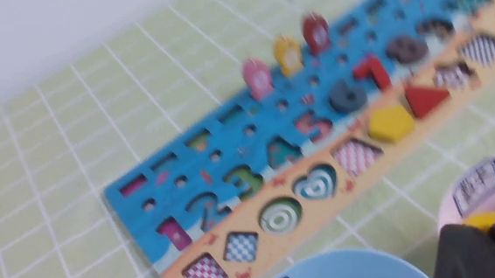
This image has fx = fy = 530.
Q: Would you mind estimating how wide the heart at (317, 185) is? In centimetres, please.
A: Best guess: 3.2 cm.
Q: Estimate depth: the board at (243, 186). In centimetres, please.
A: That's 43.1 cm.
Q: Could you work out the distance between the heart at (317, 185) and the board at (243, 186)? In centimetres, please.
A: Straight line: 6.2 cm.
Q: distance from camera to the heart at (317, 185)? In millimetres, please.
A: Somewhere near 413 mm.
